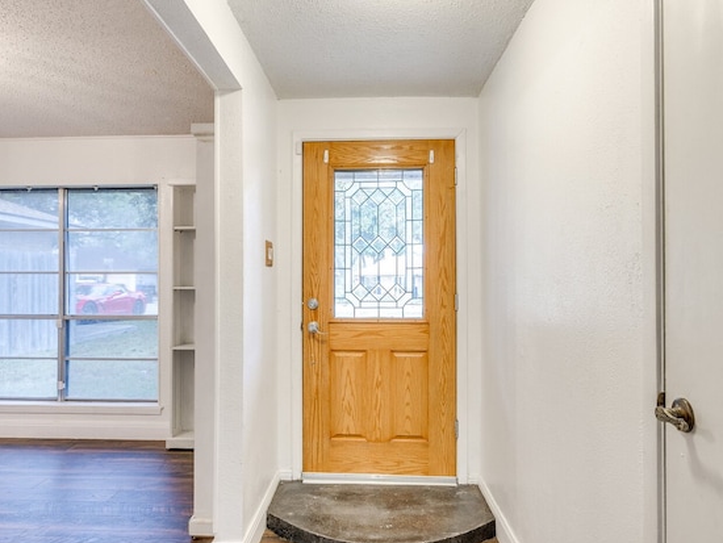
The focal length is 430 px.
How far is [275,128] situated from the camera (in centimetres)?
259

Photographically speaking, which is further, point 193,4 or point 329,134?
point 329,134

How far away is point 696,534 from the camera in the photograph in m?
0.90

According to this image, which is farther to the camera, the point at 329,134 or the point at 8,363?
the point at 8,363

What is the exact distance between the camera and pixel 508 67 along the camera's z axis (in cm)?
206

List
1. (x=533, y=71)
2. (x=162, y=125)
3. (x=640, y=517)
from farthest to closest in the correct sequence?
(x=162, y=125), (x=533, y=71), (x=640, y=517)

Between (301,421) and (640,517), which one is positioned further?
(301,421)

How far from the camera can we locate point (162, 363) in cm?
352

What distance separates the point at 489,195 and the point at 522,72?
0.66 m

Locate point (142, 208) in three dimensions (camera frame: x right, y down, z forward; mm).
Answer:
(-1879, -541, 3688)

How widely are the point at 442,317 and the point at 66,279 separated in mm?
3207

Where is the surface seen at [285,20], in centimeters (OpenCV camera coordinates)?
(-32, -107, 185)

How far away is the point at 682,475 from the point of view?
3.08 ft

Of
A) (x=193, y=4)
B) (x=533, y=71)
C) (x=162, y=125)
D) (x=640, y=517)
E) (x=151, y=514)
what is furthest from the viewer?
(x=162, y=125)

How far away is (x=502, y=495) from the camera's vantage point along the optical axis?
2.11 m

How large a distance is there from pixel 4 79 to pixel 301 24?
1.95 meters

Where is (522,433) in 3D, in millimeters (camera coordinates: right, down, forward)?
(681, 685, 1843)

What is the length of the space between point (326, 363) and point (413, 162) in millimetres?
1328

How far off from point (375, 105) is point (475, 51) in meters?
0.70

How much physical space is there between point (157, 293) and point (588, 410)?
338cm

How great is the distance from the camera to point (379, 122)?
262 centimetres

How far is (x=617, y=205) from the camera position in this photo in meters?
1.16

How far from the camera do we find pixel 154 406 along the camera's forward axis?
11.5 feet
